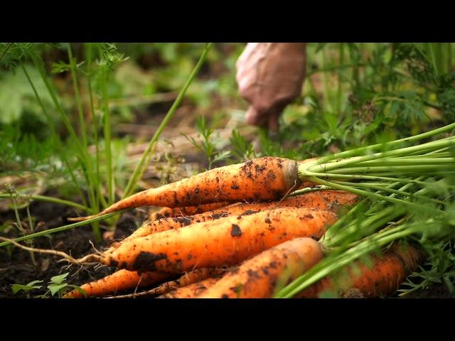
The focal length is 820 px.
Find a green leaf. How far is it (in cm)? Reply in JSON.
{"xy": [25, 287], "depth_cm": 54.2}
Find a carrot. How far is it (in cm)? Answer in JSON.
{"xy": [217, 241], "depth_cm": 54.1}
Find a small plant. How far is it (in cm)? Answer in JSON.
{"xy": [52, 287], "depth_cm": 53.0}
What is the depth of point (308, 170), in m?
0.573
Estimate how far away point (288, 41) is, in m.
0.741
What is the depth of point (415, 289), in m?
0.526
